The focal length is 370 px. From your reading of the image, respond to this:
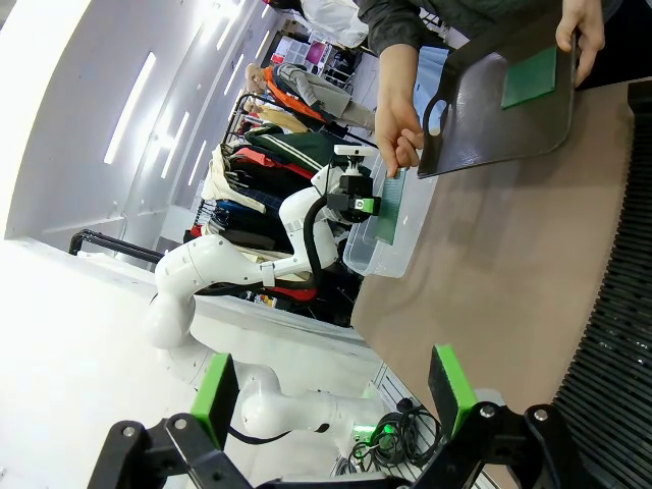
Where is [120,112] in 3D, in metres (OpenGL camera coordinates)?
(-1.814, 1.231, -2.720)

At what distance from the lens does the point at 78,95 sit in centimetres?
187.1

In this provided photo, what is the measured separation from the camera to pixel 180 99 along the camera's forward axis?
175.98 inches

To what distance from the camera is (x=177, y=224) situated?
250.69 inches

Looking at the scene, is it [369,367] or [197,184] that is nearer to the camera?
[369,367]

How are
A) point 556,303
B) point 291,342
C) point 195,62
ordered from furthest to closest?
point 195,62, point 291,342, point 556,303

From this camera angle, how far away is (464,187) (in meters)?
0.72

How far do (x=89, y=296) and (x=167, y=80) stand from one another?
295.3cm

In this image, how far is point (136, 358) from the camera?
1.81 metres

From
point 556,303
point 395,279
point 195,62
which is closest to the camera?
point 556,303

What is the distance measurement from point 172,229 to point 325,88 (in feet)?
14.52

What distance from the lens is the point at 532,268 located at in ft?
1.58

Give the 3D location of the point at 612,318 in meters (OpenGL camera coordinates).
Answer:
(0.312, -0.072, -0.310)

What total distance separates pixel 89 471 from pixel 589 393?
2.83 meters

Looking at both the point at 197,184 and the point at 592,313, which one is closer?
the point at 592,313

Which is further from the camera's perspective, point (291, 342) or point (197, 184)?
point (197, 184)

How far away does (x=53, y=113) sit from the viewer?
1659 mm

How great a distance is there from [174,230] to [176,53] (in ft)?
11.84

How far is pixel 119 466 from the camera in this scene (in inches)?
3.36

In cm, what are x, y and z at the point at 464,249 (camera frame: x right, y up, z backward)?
(26.0, 0.6, -66.2)

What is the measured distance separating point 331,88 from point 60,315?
284.9 centimetres

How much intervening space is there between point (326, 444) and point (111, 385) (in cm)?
137.2

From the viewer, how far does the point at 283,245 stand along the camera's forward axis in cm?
203.0
